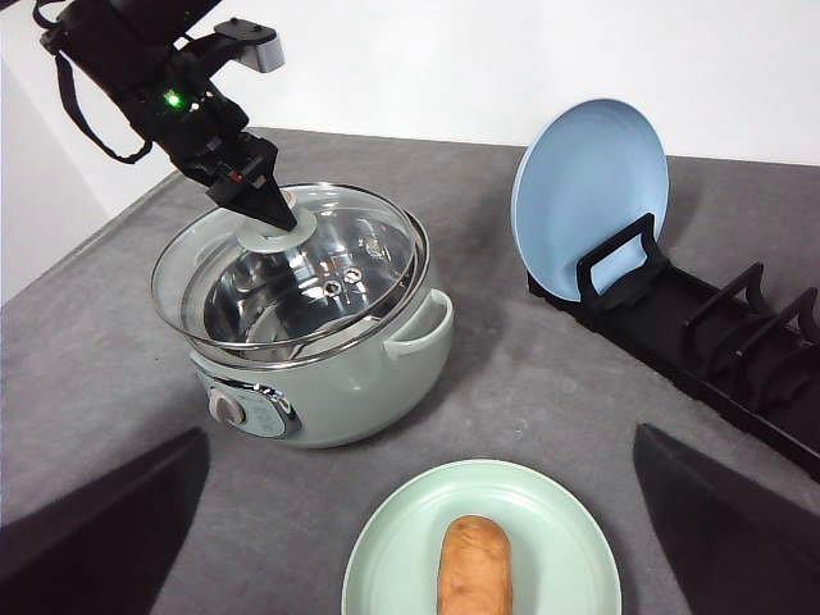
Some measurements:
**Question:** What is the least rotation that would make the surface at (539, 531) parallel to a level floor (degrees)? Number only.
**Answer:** 5

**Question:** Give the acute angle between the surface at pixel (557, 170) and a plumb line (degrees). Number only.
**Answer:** 11

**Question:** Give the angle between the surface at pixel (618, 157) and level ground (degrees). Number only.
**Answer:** 76

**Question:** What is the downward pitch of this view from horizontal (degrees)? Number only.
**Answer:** 43

